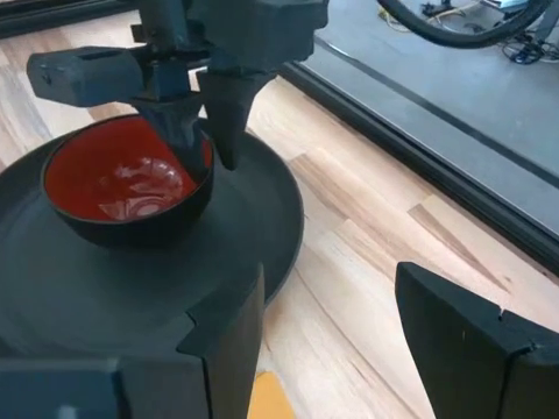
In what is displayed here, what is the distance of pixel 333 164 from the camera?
0.379 meters

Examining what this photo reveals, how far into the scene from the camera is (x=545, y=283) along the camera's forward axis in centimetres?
29.0

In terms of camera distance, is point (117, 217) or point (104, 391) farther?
point (117, 217)

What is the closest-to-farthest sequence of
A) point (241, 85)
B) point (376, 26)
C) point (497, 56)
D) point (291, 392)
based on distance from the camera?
point (291, 392) < point (241, 85) < point (497, 56) < point (376, 26)

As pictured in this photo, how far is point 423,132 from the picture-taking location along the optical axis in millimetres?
1898

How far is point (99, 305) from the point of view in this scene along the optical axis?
0.873ft

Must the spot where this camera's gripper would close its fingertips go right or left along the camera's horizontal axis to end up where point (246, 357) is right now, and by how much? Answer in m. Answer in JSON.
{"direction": "left", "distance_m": 0.022}

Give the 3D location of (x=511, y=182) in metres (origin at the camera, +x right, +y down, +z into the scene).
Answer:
(1.053, -0.124, 1.663)

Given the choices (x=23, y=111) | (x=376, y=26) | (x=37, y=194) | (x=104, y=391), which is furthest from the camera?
(x=376, y=26)

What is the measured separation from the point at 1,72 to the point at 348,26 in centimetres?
262.4

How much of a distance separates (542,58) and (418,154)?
282.7cm

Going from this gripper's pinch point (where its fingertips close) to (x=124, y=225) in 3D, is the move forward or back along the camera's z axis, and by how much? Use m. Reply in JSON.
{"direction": "forward", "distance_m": 0.123}

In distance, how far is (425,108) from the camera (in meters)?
2.042

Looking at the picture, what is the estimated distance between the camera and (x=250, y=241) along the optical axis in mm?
305

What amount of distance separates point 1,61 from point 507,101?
234.8cm

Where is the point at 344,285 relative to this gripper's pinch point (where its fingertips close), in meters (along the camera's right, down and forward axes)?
(0.035, 0.039, 0.179)

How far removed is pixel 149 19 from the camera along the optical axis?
21.8 centimetres

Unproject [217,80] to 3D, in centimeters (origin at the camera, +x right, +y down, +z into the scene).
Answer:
(-4.4, -9.1, 26.9)

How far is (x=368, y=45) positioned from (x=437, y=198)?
8.052 ft

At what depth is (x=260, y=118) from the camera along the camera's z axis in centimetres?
42.7

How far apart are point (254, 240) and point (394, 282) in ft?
0.376

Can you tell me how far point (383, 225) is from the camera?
32.8 cm

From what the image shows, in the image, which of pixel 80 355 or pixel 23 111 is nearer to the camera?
pixel 80 355

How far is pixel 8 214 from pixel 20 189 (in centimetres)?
2.4

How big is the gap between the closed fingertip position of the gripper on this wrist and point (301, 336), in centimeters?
16.7

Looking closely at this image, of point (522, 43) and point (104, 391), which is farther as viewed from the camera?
point (522, 43)

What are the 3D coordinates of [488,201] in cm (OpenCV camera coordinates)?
(18.6, -0.7, 32.8)
